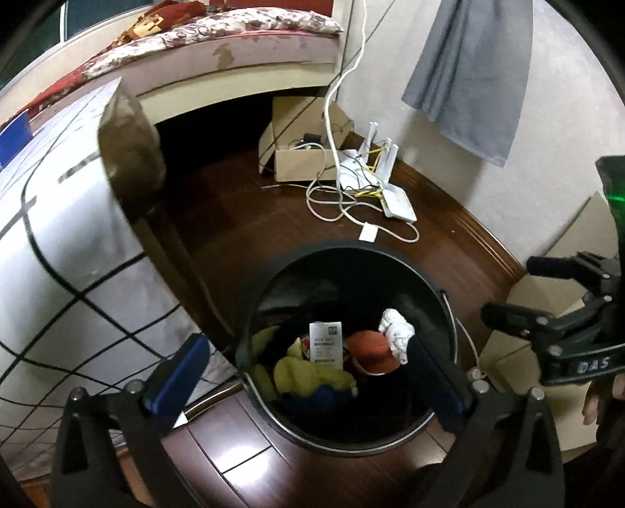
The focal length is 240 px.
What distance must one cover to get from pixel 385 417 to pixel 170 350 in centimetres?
25.3

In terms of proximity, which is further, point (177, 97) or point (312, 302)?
point (177, 97)

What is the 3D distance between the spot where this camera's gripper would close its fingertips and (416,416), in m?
0.170

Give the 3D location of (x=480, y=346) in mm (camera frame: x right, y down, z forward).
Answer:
(438, 199, 455)

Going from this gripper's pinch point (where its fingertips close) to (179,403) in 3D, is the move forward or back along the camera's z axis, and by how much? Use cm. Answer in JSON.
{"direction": "back", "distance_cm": 5.9}

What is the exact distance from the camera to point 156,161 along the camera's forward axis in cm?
6.5

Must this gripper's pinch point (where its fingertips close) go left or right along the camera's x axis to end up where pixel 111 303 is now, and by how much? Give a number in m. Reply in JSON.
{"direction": "left", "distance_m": 0.073}

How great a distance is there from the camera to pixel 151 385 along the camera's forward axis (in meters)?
0.063

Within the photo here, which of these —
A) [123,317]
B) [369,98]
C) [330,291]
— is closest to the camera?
[123,317]

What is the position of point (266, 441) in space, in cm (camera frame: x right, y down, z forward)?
(-6.8, 30.8, 33.5)

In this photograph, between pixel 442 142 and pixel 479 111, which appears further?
pixel 442 142

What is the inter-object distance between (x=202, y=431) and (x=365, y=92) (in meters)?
1.076

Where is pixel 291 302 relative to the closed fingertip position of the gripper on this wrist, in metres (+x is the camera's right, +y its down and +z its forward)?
(-0.019, 0.016, 0.204)

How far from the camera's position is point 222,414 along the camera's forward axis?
354 millimetres

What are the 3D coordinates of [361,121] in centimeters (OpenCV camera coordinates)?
(21.4, -55.5, 78.0)

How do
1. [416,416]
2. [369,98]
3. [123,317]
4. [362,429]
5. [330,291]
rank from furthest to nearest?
[369,98] → [330,291] → [362,429] → [416,416] → [123,317]

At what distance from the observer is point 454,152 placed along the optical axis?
564 mm

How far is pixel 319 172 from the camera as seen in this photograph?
2.271 feet

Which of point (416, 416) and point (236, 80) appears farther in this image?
point (236, 80)

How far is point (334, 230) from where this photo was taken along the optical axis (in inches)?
24.55

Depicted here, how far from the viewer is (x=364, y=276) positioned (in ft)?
1.052

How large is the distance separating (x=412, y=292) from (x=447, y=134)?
401 millimetres

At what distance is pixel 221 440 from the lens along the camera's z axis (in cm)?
32.4

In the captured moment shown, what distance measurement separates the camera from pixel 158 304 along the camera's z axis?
0.288ft

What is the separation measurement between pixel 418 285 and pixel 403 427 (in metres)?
0.169

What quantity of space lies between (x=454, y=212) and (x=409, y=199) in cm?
16.6

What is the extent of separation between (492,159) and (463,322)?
1.290ft
